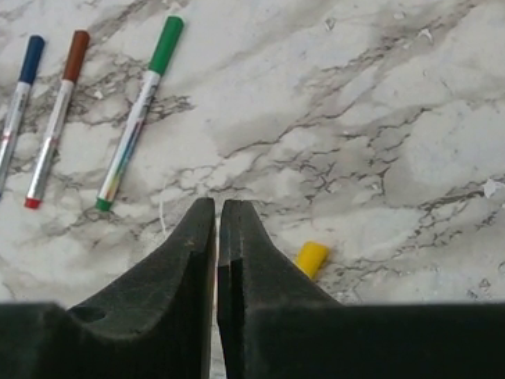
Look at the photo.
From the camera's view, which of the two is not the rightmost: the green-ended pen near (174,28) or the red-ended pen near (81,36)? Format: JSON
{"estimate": "the red-ended pen"}
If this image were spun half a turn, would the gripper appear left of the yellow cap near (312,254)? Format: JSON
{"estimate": "no"}
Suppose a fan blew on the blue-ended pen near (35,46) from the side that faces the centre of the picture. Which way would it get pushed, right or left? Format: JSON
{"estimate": "left"}
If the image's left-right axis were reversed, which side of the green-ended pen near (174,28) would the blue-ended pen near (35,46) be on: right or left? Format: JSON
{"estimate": "right"}
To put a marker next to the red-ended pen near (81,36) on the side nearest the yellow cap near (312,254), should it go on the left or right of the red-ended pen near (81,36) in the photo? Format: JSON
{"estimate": "right"}
